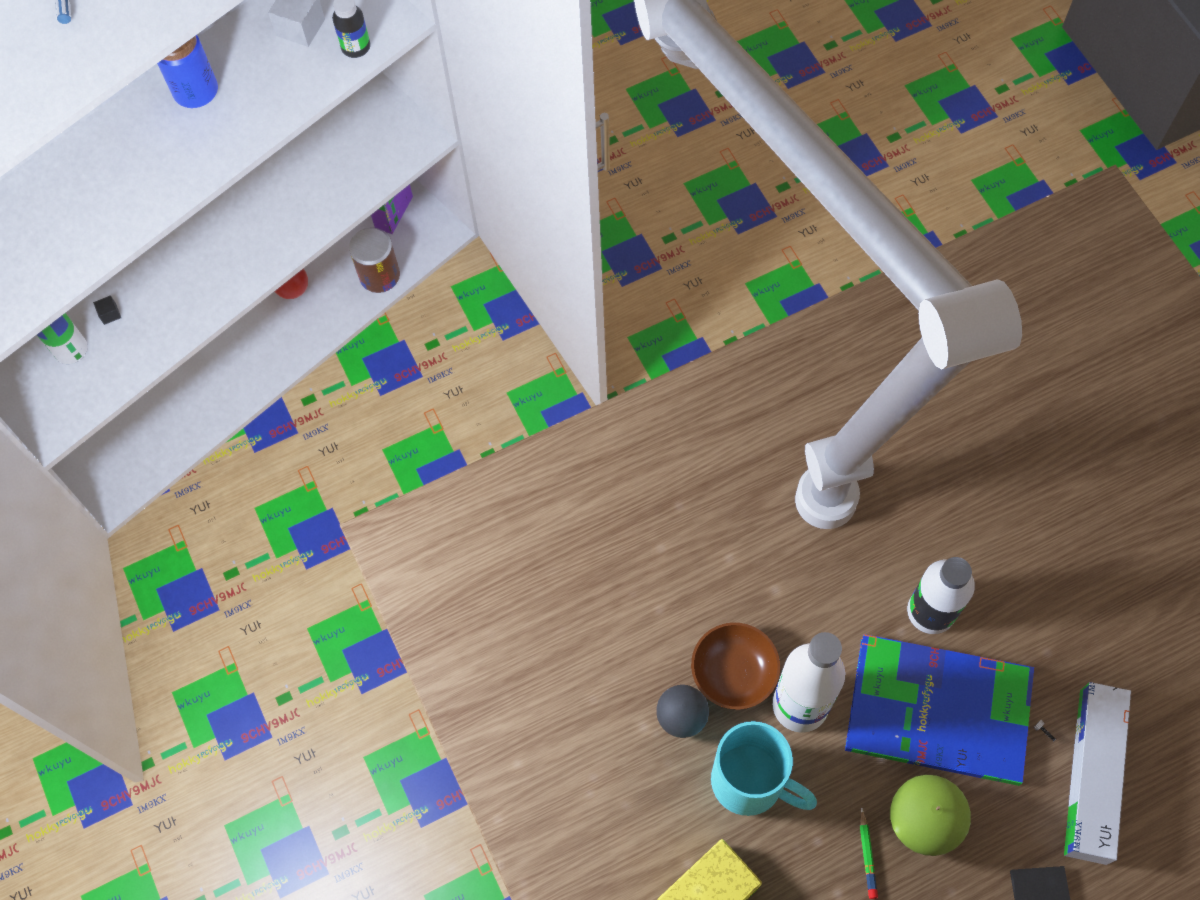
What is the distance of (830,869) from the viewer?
1.548 meters

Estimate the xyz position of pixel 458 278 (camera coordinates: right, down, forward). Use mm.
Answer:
(-256, -310, 2721)

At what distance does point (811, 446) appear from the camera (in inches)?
61.93

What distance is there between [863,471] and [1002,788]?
36.2cm

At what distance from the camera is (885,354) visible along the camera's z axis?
1.773 m

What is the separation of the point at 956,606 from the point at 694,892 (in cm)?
39.4

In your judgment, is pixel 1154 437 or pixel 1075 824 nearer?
pixel 1075 824

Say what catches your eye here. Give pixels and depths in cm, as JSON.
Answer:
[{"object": "bowl", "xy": [735, 665], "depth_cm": 162.9}, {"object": "bottle", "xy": [809, 683], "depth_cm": 145.5}]

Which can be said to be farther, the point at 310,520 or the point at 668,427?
the point at 310,520

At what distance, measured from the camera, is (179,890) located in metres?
2.319

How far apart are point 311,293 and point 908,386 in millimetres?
1682

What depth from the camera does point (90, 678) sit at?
2.236 m

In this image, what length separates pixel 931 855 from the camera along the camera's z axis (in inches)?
59.78

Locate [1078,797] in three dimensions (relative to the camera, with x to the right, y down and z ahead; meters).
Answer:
(0.487, 0.354, 1.534)

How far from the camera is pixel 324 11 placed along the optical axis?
7.240 feet

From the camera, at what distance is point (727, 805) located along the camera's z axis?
1.557 m

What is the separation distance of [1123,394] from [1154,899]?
0.565 meters

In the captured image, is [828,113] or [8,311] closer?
[8,311]
